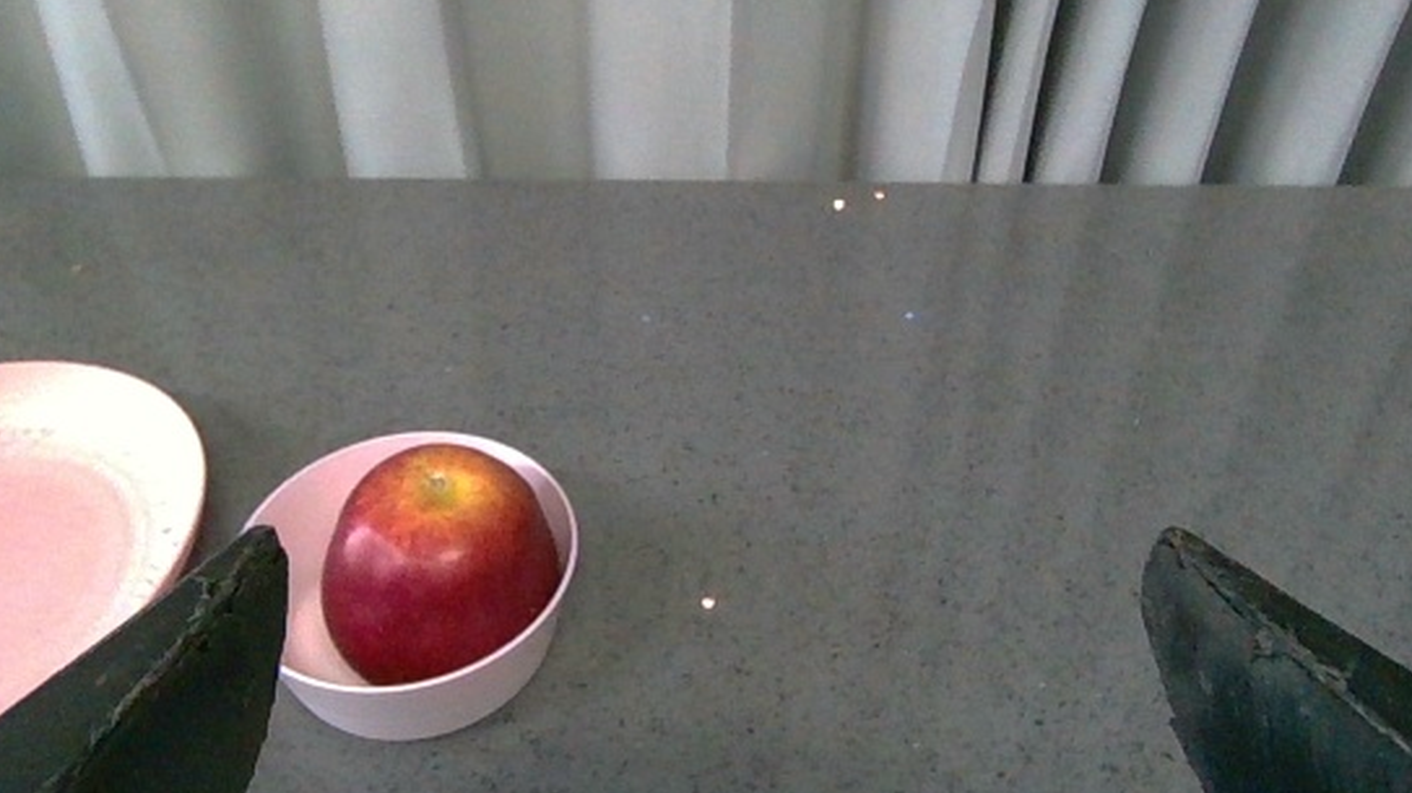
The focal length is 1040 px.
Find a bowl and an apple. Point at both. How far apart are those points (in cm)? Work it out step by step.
Bowl: pixel (302, 508), depth: about 39.9 cm
Apple: pixel (440, 565), depth: about 33.5 cm
Difference in the image plane: about 6.5 cm
Depth difference = 39.9 - 33.5 = 6.4 cm
Distance = sqrt(difference in the image plane^2 + depth difference^2) = sqrt(6.5^2 + 6.4^2) = 9.1 cm
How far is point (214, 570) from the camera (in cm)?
8.9
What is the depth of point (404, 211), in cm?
70.2
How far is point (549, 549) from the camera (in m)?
0.370
